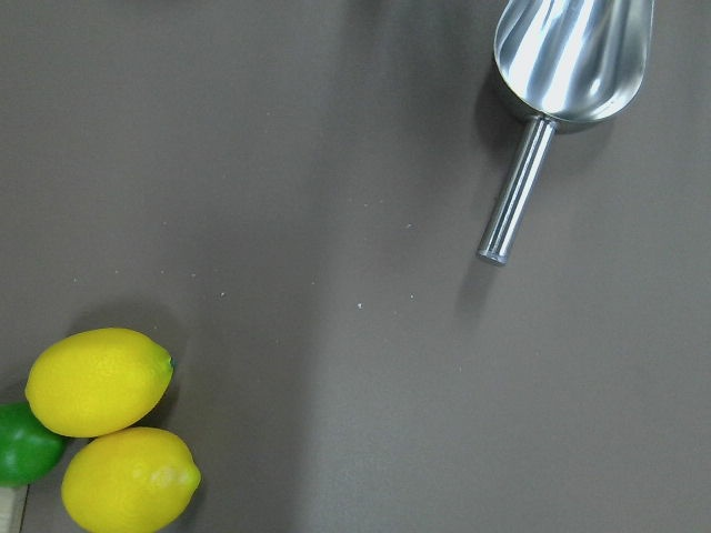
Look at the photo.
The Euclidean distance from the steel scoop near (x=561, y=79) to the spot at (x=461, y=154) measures 7.9 cm.
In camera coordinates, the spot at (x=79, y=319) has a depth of 36.8 cm.
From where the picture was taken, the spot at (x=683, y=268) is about 35.6 cm away.
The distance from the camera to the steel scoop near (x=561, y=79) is 33.7 cm.
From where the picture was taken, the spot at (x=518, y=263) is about 36.0 cm away.
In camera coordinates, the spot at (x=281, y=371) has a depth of 36.5 cm.
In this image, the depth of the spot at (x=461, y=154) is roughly 36.0 cm.
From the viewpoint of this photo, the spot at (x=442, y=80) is 36.0 cm away.
